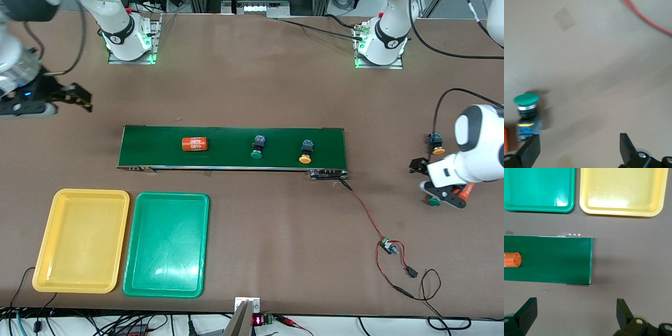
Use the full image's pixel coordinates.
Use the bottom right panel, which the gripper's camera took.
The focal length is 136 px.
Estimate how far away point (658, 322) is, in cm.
52.0
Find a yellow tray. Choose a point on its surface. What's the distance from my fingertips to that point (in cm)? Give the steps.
Where the fingertips would meet: at (578, 302), depth ≈ 16.4 cm
Yellow tray: at (623, 190), depth ≈ 44.8 cm
Forward = object depth - fingertip depth = 44.8 - 16.4 = 28.4 cm
Right of the fingertips ≈ 13.3 cm
Down from the fingertips ≈ -26.5 cm
Total distance = sqrt(forward^2 + right^2 + down^2) = sqrt(28.4^2 + 13.3^2 + (-26.5)^2) = 41.1 cm
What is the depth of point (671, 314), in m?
0.512
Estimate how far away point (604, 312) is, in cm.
52.4
